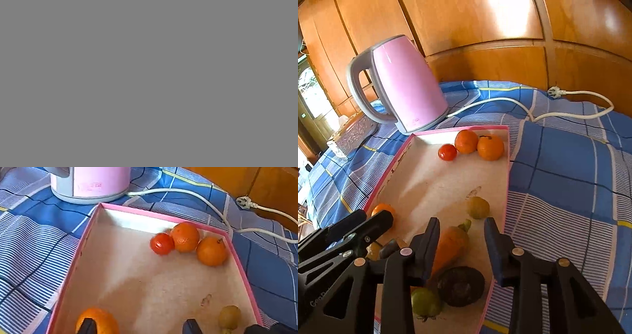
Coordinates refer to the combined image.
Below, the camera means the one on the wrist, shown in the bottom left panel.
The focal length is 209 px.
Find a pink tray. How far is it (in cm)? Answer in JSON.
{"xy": [239, 272], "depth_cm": 23.2}
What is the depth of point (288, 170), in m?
0.360
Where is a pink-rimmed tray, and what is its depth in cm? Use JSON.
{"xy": [69, 276], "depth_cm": 17.7}
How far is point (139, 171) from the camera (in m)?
0.448
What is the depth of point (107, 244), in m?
0.251
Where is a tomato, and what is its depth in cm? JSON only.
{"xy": [162, 243], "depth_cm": 24.6}
